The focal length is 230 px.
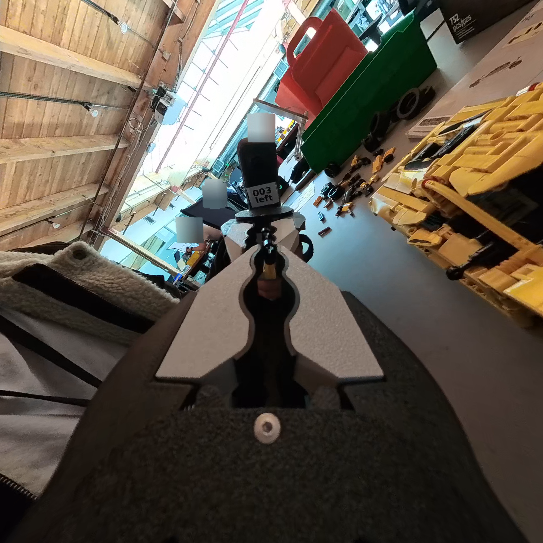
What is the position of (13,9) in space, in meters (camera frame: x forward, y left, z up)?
(2.199, 2.491, 2.529)

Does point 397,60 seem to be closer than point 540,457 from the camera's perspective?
No

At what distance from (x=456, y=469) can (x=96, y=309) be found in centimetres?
33.5

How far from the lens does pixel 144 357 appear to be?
69mm

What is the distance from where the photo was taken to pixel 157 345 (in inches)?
2.86

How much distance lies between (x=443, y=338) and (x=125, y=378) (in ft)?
0.579

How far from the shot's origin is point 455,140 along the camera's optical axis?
156mm

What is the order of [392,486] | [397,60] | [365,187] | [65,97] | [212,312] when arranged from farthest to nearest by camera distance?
[65,97]
[397,60]
[365,187]
[212,312]
[392,486]

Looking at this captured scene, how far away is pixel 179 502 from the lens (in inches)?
1.57

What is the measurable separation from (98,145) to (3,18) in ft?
6.168

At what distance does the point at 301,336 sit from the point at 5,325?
328 mm

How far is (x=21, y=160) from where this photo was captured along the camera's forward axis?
2923mm

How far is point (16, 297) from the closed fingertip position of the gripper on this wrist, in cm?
29.6

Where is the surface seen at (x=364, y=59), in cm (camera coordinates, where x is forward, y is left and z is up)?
(57.2, -23.5, 53.3)

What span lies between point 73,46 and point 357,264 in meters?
4.635

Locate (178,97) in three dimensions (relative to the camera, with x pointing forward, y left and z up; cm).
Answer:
(412.5, 168.7, 314.7)

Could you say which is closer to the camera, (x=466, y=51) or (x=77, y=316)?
(x=77, y=316)

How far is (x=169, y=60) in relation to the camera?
4041 millimetres

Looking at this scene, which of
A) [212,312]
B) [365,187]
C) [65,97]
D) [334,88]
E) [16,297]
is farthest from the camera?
[65,97]

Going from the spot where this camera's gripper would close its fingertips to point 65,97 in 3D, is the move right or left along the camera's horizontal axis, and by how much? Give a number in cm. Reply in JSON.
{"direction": "left", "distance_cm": 292.6}

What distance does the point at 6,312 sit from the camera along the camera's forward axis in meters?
0.246

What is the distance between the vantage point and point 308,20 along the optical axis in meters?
0.849

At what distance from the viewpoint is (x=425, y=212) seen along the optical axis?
165 millimetres

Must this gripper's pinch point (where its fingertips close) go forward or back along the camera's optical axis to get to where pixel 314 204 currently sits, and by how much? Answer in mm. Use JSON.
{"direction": "forward", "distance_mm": 371}

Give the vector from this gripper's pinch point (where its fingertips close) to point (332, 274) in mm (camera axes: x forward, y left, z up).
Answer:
(148, -82, -19)

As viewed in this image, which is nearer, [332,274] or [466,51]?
[332,274]

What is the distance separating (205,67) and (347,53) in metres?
5.672
